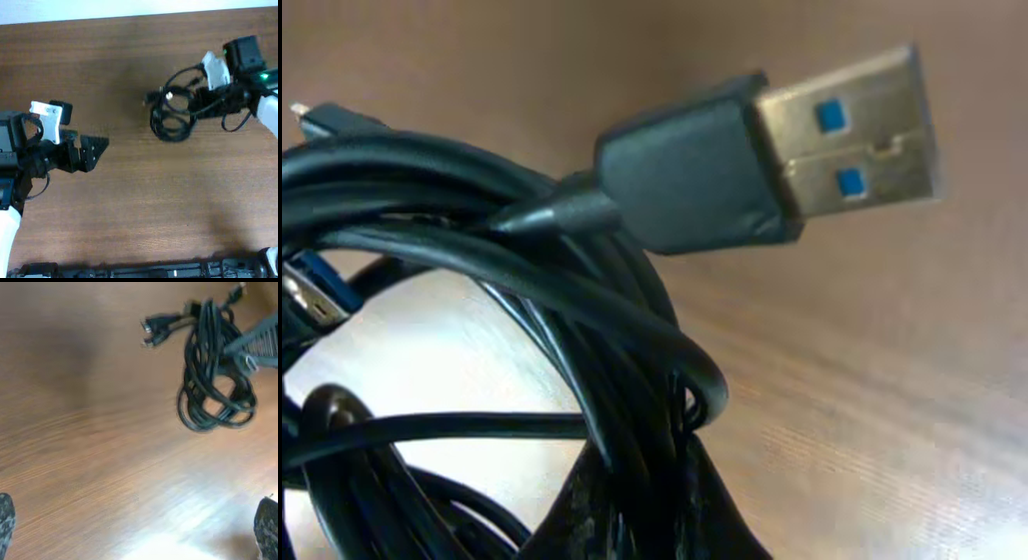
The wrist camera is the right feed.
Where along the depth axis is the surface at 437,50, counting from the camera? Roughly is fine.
I'd say 32 centimeters.
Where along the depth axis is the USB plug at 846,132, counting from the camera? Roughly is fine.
I'd say 6 centimeters.
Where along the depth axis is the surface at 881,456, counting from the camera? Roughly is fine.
I'd say 22 centimeters.
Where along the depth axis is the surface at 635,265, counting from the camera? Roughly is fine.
I'd say 9 centimeters.
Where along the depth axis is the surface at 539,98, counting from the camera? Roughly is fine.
I'd say 29 centimeters.
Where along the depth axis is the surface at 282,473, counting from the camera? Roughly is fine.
I'd say 11 centimeters.
